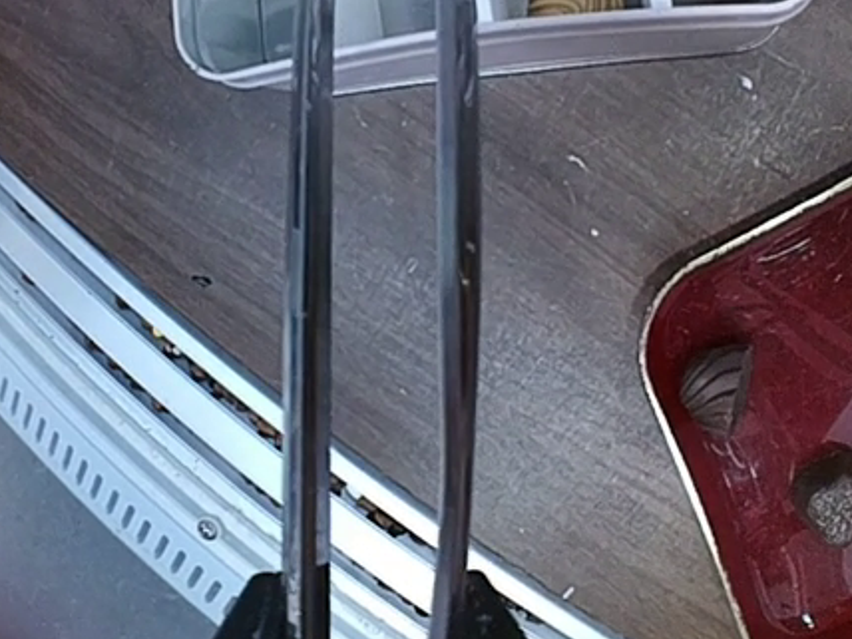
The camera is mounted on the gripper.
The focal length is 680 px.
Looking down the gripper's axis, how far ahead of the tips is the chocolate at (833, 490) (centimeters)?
about 5.7 centimeters

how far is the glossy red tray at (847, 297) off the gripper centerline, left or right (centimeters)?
15.1 centimeters right

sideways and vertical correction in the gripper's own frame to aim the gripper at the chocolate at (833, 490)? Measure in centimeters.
14.6 centimeters right, then 5.2 centimeters down

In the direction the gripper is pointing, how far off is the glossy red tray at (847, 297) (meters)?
about 0.089 meters

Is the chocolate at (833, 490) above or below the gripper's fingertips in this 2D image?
above

